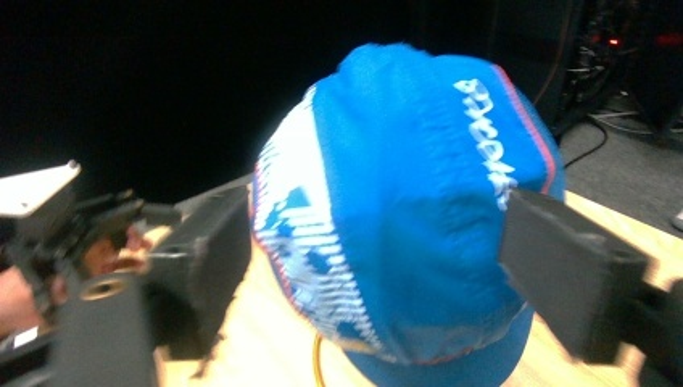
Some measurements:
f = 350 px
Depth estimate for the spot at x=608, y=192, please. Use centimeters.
127 cm
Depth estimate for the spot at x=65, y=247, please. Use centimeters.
30 cm
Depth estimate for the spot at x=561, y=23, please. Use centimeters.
116 cm
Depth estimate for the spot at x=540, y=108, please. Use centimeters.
138 cm
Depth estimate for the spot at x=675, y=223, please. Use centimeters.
110 cm
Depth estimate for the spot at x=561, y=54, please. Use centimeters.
120 cm
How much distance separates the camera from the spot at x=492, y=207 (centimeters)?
11 cm
